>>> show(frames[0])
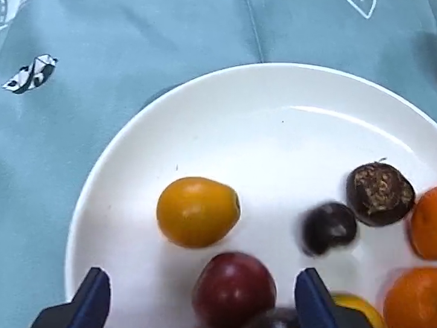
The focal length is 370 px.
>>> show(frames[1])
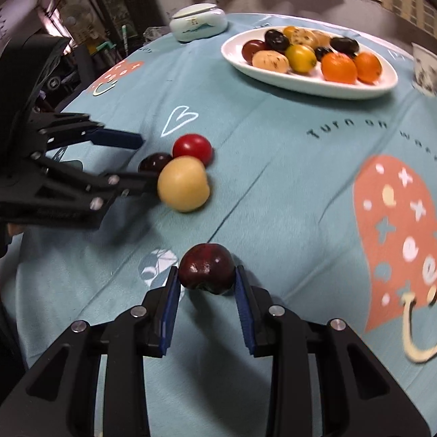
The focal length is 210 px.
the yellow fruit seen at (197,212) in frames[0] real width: 0.042 m.
